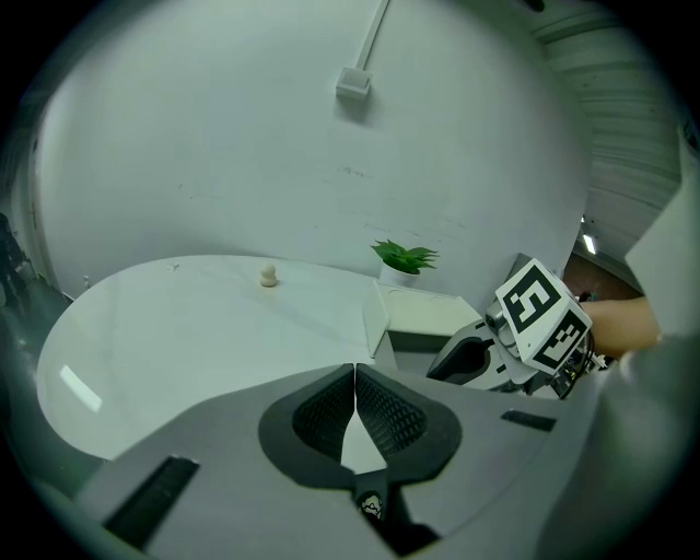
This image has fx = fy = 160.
distance from camera to point x=395, y=311 (centimetres)?
Answer: 27.9 cm
Can you see the box?
Answer: Yep
